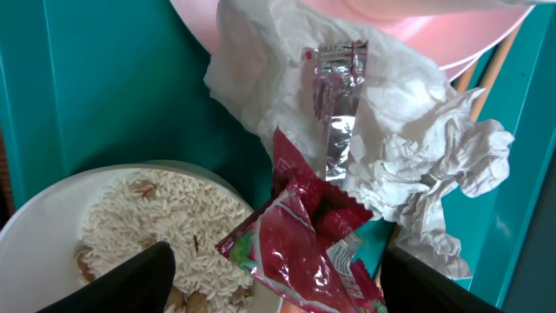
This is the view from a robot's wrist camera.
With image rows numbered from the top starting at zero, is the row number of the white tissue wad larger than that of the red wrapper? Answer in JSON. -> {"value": "no"}
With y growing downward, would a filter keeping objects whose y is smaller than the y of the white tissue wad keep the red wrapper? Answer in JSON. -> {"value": "no"}
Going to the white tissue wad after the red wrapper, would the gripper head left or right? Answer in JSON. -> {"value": "right"}
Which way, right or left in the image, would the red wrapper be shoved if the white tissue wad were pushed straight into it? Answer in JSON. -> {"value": "left"}
